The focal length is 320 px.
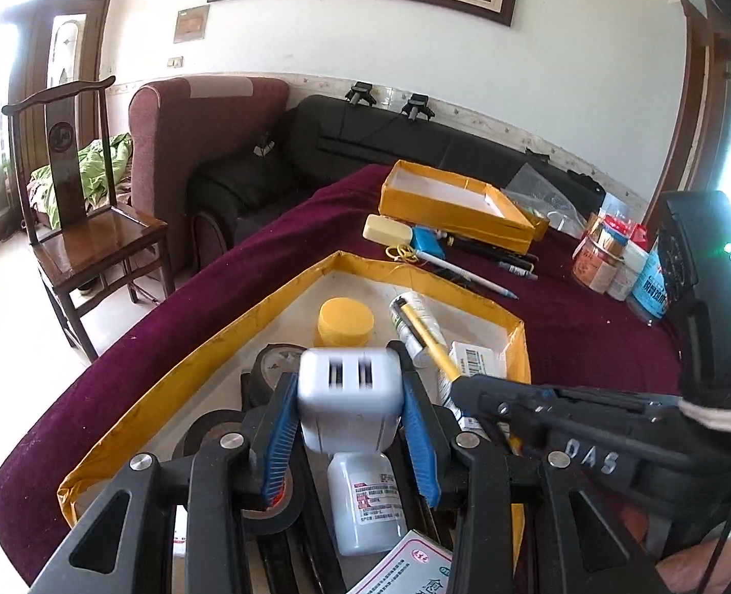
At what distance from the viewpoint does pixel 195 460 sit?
64 mm

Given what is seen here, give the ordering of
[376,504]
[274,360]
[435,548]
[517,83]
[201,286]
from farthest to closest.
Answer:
[517,83] → [201,286] → [274,360] → [376,504] → [435,548]

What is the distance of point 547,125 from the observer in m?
1.336

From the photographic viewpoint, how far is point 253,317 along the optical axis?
19.7 cm

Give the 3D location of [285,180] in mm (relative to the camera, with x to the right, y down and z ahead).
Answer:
(-366, -545, 1364)

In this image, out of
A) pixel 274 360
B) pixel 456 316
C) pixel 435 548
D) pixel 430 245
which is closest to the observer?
pixel 435 548

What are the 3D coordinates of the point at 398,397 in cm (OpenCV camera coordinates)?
(1.2, 3.5, 10.6)

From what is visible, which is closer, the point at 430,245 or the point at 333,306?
the point at 333,306

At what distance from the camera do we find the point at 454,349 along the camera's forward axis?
0.216 m

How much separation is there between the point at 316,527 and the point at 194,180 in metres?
1.355

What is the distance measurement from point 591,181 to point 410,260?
1.688m

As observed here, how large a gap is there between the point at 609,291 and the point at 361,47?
5.535 ft

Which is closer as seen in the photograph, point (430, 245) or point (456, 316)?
point (456, 316)

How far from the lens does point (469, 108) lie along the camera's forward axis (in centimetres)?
141.3

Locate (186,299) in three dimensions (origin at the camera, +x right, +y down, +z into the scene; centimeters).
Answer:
(-14.7, 0.1, 23.0)

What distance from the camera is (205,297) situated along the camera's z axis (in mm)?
236

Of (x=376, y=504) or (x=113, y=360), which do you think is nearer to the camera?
(x=376, y=504)

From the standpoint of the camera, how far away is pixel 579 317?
1.240ft

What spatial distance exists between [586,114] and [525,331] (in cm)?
175.4

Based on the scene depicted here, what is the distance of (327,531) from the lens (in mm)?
117

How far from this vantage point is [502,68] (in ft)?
4.061

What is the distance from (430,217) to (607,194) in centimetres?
47.6

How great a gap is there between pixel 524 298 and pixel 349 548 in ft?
1.192
